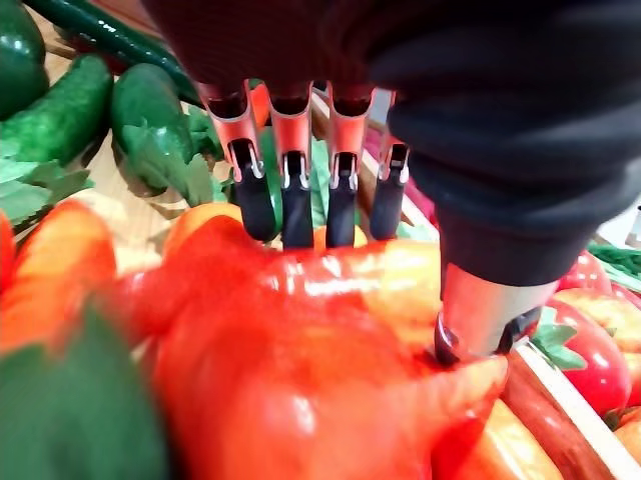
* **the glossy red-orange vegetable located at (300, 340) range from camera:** 8.7 cm.
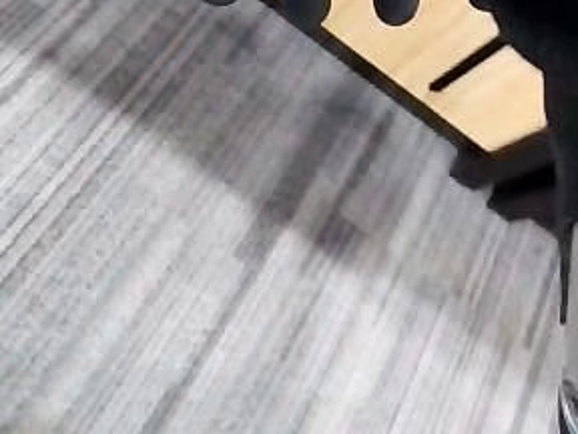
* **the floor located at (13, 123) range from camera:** 62.3 cm.
